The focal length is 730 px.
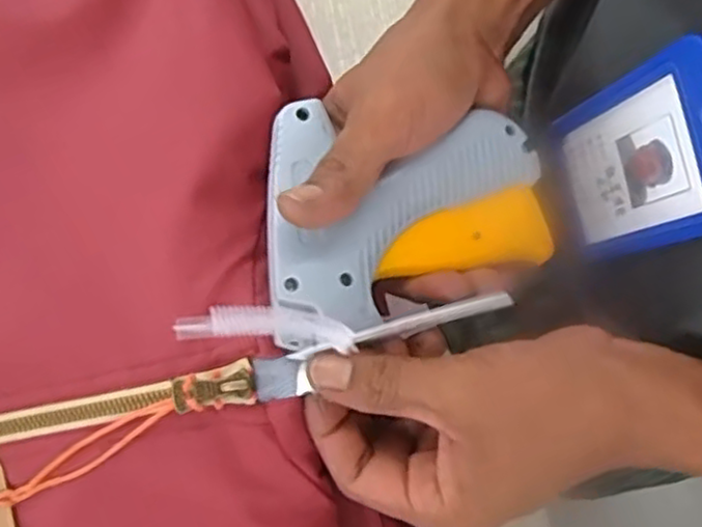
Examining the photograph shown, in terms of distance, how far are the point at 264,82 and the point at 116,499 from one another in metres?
0.19

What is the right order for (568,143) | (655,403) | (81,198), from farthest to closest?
(568,143) > (81,198) > (655,403)

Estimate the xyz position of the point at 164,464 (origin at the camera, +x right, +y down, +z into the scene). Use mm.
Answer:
(-75, 81, 291)

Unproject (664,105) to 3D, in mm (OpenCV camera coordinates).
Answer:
(117, -59, 274)

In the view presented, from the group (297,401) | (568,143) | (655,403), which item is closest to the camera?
(655,403)

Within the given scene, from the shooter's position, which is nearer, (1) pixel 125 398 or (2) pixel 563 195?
(1) pixel 125 398

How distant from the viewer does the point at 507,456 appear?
0.26 m

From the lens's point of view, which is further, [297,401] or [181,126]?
[181,126]

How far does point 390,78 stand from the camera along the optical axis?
0.892ft

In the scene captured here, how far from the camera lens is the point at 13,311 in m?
0.30

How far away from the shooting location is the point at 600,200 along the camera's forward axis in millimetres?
324

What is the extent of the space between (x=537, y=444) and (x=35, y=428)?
0.20 metres

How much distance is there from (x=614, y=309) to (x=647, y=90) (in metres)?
0.10

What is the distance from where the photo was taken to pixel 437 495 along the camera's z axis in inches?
10.50

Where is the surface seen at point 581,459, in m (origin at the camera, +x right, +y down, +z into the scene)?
(0.080, 0.068, 0.253)

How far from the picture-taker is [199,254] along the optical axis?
11.81 inches

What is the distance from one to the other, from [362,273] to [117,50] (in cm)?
15.6

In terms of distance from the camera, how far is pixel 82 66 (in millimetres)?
327

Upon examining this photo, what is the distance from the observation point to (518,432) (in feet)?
0.84

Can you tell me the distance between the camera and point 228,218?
0.31 m

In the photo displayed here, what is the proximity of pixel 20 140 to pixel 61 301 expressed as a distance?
7.6 centimetres

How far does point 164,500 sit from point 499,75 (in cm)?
22.6

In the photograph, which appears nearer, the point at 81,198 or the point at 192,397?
the point at 192,397
